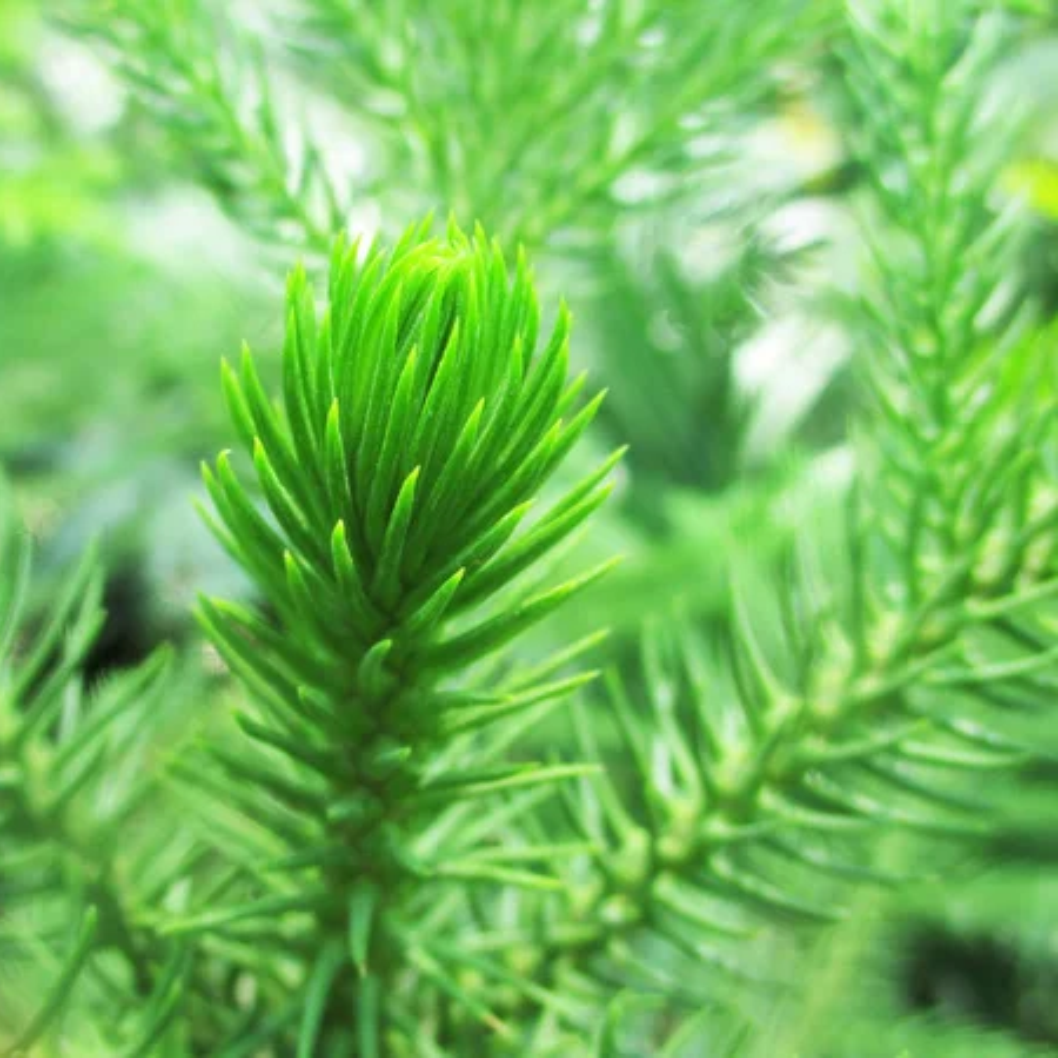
Prompt: Does the conifer sprig @ <389, 600> surpass 2 cm in width? Write 1 for yes and 0 for no.
Response: 1

Prompt: Tell me the distance from the camera to the conifer sprig @ <389, 600>. (in cm) Roughly is fine.
Response: 16

